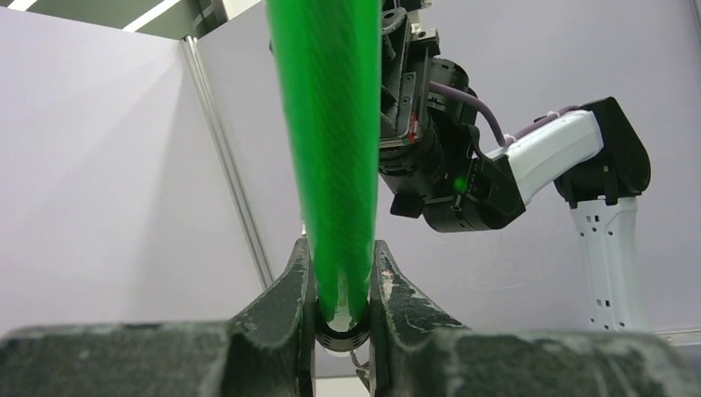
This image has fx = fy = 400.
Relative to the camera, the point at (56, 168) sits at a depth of 0.698 m.
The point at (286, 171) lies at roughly 1.009 m from the camera.
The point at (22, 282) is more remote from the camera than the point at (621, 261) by 0.150 m.
